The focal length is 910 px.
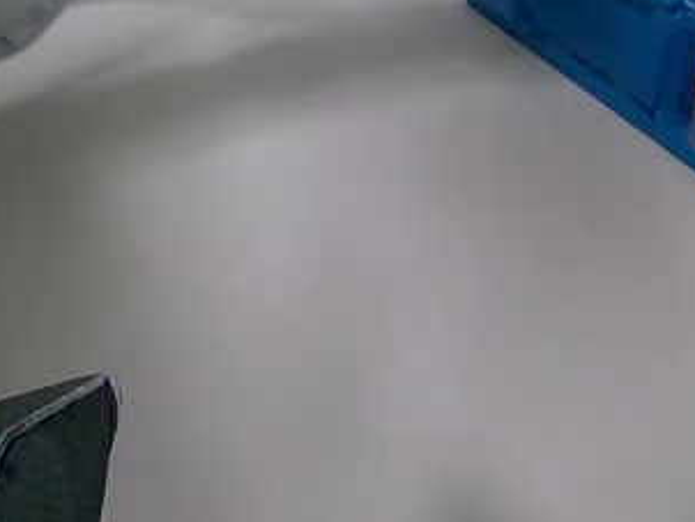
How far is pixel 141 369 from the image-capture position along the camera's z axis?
225mm

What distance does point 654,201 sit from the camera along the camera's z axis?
274 mm

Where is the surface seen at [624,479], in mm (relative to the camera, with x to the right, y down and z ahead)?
(60, 47, 192)

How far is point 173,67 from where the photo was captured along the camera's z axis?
345 millimetres

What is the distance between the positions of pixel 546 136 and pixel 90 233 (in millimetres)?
149

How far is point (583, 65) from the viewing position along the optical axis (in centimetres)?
32.1

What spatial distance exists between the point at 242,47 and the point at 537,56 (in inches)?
4.37

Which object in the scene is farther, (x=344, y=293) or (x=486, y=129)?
(x=486, y=129)

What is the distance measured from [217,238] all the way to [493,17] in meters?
0.160

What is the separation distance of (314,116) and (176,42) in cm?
7.8

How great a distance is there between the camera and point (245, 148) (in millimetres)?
301

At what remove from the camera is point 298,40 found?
1.178 feet

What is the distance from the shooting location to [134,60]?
0.349m

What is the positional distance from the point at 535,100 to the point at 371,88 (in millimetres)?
57

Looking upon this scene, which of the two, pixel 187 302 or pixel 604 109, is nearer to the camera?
pixel 187 302

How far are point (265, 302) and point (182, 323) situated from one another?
0.022 meters

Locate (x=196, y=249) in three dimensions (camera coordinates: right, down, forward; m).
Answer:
(-0.043, -0.003, 0.261)

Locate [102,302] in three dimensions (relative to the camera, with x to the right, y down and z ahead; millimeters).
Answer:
(-66, 11, 245)

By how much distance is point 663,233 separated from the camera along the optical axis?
26.2 centimetres

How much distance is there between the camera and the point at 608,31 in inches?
12.02
